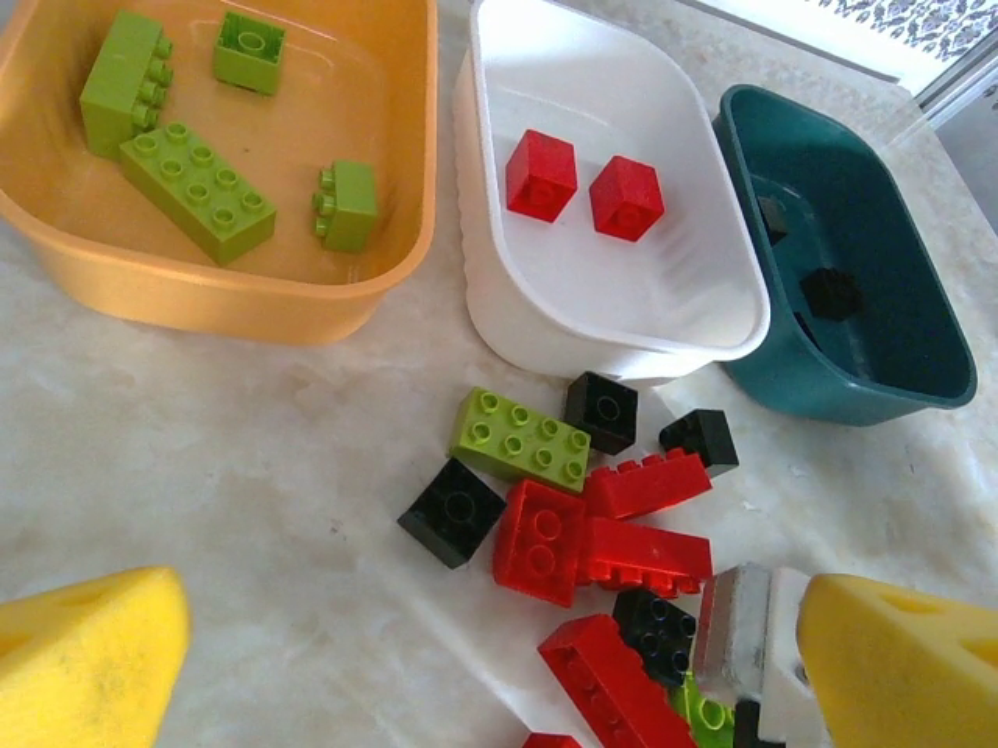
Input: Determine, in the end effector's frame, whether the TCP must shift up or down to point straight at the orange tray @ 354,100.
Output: Up.
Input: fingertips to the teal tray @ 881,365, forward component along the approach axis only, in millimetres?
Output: 327 millimetres.
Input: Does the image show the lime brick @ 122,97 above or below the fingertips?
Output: Above.
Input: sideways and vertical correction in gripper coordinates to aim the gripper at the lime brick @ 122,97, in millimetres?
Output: 161 millimetres to the left / 66 millimetres up.
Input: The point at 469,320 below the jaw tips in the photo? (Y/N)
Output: N.
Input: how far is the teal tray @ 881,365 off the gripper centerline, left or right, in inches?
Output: 11 inches to the right.
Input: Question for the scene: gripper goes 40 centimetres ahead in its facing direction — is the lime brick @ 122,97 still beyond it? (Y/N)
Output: N.
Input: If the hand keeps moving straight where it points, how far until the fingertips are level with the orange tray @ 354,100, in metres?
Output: 0.32 metres.
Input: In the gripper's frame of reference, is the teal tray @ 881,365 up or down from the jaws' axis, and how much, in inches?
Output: 4 inches down.
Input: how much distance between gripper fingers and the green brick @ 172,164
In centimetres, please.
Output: 26 centimetres.
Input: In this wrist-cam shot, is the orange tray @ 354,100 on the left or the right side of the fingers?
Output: Left.
